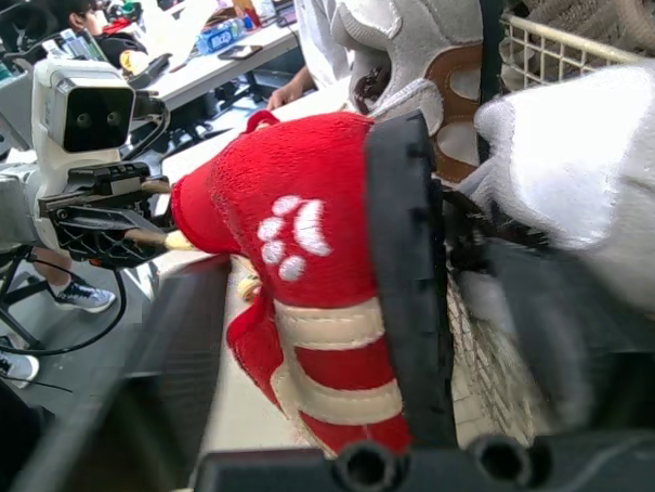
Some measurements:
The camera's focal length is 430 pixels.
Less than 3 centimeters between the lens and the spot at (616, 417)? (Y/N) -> N
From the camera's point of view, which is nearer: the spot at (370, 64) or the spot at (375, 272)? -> spot at (375, 272)
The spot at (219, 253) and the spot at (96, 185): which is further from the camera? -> spot at (96, 185)
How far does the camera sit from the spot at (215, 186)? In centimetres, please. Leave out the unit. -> 8.9
